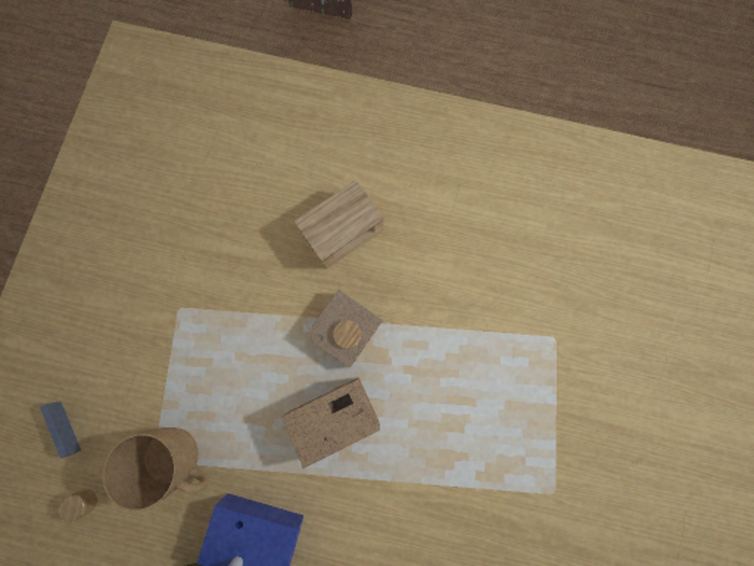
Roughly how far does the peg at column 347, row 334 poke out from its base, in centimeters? 1
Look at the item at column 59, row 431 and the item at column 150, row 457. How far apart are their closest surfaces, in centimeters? 8
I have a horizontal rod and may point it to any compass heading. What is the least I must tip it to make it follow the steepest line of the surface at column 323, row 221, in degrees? 0
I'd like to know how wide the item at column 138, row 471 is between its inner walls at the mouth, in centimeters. 8
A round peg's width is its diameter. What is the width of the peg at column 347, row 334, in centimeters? 4
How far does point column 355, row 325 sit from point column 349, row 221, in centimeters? 13
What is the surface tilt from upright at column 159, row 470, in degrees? 89
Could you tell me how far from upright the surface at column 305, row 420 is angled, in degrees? 90
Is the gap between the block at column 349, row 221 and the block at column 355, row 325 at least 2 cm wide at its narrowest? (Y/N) Y
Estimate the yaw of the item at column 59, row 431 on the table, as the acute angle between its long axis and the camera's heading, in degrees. 31
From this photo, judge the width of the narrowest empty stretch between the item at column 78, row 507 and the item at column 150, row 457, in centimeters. 6
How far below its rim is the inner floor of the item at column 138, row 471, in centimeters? 7
